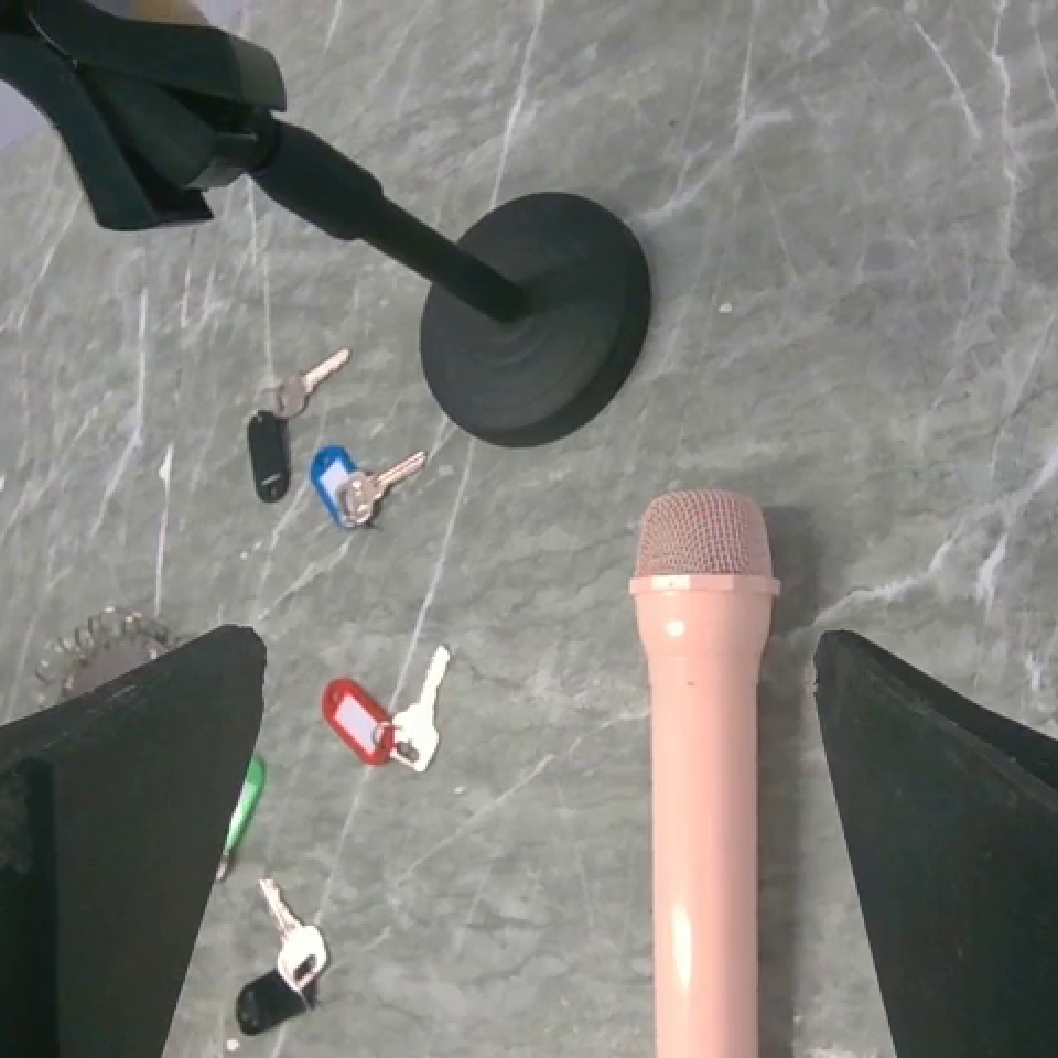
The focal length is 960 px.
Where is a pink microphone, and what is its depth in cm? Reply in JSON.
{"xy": [706, 585], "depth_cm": 30.1}
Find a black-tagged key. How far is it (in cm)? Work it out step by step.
Position in the image: (270, 463)
Opposite edges: (264, 410), (274, 500)
Span in the image = sqrt((274 - 264)^2 + (500 - 410)^2) = 91 px
Physical span ≈ 4.7 cm
Distance from the camera = focal length * physical span / span in the image = 960 * 4.7 / 91 = 49.6 cm
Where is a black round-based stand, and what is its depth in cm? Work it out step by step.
Position in the image: (523, 375)
Opposite edges: (473, 435), (600, 205)
Span in the image = sqrt((600 - 473)^2 + (435 - 205)^2) = 263 px
Physical span ≈ 10.7 cm
Distance from the camera = focal length * physical span / span in the image = 960 * 10.7 / 263 = 39.1 cm
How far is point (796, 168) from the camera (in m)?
0.361
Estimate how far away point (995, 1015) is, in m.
0.086
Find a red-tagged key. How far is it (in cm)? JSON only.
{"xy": [355, 715], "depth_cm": 42.3}
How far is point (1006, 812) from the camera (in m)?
0.083
